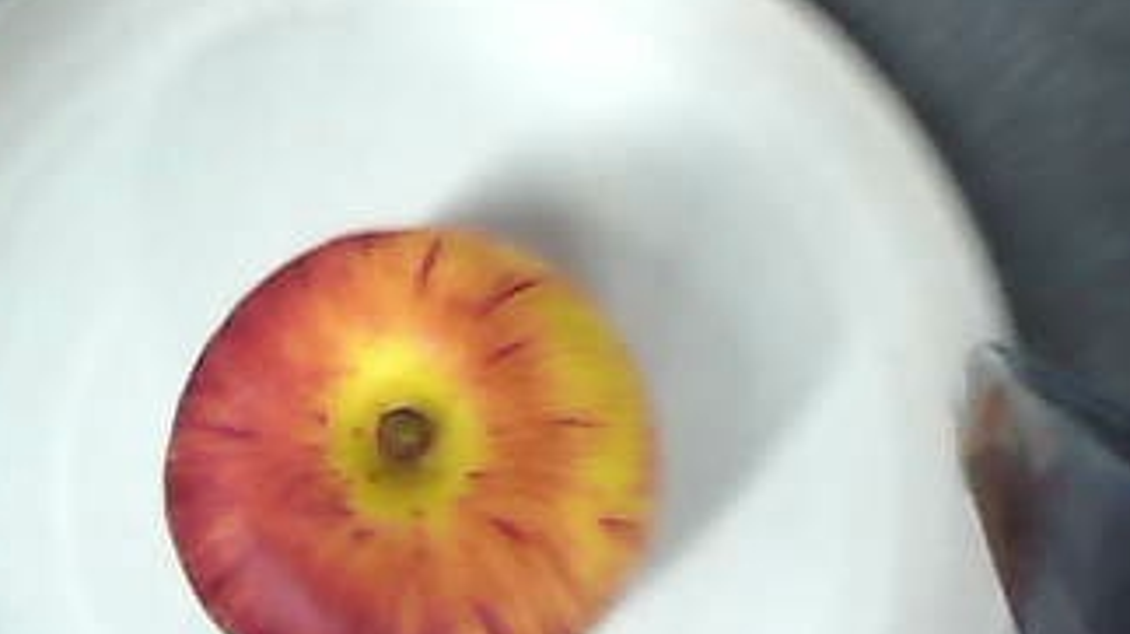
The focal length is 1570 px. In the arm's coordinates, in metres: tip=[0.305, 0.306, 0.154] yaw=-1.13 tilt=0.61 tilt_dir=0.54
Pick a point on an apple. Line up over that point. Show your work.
Apple: pixel (404, 464)
Where the gripper would land: (461, 418)
Error right in the picture ~ -0.007 m
Error up in the picture ~ -0.006 m
Picture right, in the arm's axes = (cos(yaw), sin(yaw)) = (cos(-1.13), sin(-1.13)) = (0.427, -0.904)
Picture up, in the arm's axes = (-sin(yaw), cos(yaw)) = (0.904, 0.427)
Move = error right * picture right + error up * picture up = -0.007 * (0.427, -0.904) + (-0.006) * (0.904, 0.427) = (-0.008, 0.004) m
Target = tip + move = (0.305, 0.306) + (-0.008, 0.004) = (0.297, 0.310) m
Length of the move = sqrt((-0.008)**2 + 0.004**2) = 0.009 m
Already lined up (within 0.02 m)? 0.009 < 0.02, so yes
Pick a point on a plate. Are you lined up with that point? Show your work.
Plate: pixel (337, 57)
Where the gripper would land: (461, 418)
Error right in the picture ~ -0.025 m
Error up in the picture ~ 0.064 m
Picture right, in the arm's axes = (cos(yaw), sin(yaw)) = (cos(-1.13), sin(-1.13)) = (0.427, -0.904)
Picture up, in the arm's axes = (-sin(yaw), cos(yaw)) = (0.904, 0.427)
Move = error right * picture right + error up * picture up = -0.025 * (0.427, -0.904) + 0.064 * (0.904, 0.427) = (0.047, 0.050) m
Target = tip + move = (0.305, 0.306) + (0.047, 0.050) = (0.352, 0.356) m
Length of the move = sqrt(0.047**2 + 0.050**2) = 0.069 m
Lined up (within 0.02 m)? 0.069 >= 0.02, so no
